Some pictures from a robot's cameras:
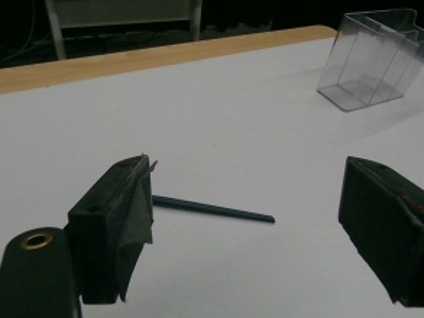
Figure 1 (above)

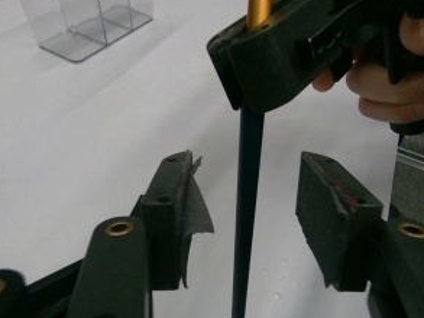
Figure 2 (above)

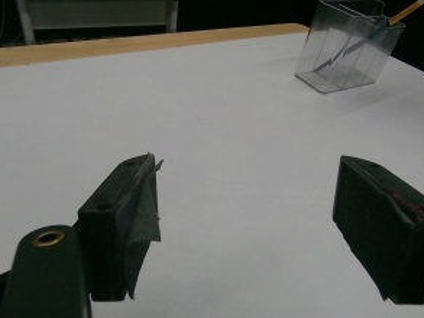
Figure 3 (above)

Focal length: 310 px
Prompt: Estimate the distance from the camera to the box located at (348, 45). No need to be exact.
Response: Approximately 38 centimeters.

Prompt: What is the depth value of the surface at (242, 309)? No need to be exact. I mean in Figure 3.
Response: Approximately 18 centimeters.

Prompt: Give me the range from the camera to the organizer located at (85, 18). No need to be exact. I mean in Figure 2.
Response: Maybe 30 centimeters.

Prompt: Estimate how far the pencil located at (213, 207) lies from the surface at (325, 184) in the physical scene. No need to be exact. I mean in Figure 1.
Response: About 12 centimeters, straight-line.

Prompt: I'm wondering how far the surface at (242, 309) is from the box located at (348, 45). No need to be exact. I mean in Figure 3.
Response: About 33 centimeters apart.

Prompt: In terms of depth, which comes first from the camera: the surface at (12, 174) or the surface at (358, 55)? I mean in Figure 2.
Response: The surface at (358, 55), by the look of it.

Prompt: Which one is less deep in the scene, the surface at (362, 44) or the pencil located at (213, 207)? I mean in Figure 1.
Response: I'd say the pencil located at (213, 207).

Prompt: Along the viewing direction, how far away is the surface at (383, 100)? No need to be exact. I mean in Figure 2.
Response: About 17 centimeters.

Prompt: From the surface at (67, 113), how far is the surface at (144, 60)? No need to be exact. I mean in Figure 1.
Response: Estimated: 19 centimeters.

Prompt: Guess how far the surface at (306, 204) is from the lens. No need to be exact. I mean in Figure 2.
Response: Looks like 10 centimeters.

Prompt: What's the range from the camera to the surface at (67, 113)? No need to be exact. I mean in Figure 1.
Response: 33 centimeters, roughly.

